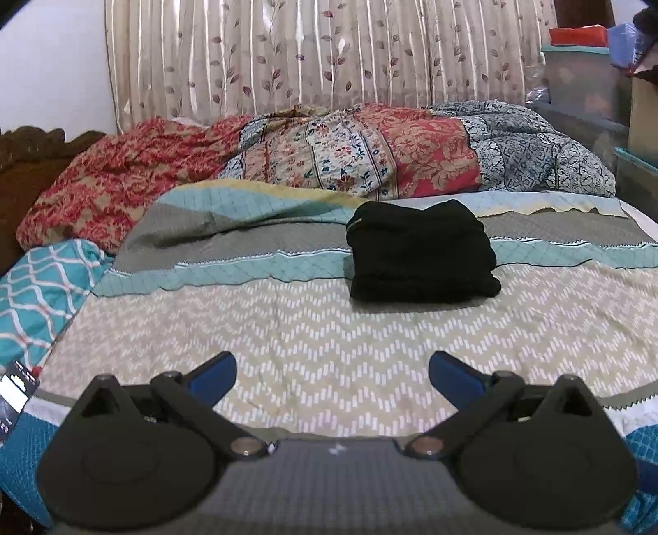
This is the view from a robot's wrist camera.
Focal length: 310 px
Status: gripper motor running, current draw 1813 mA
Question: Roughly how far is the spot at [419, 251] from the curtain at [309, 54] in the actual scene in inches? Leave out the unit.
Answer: 43.9

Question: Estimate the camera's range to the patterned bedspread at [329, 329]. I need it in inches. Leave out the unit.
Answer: 15.8

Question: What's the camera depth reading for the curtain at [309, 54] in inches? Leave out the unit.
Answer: 39.8

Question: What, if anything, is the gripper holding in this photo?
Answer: The gripper isn't holding anything.

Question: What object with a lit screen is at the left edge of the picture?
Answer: A phone

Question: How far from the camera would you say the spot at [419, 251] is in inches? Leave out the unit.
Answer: 15.9

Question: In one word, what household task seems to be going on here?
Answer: Folding

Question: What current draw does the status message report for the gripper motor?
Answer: 1813 mA

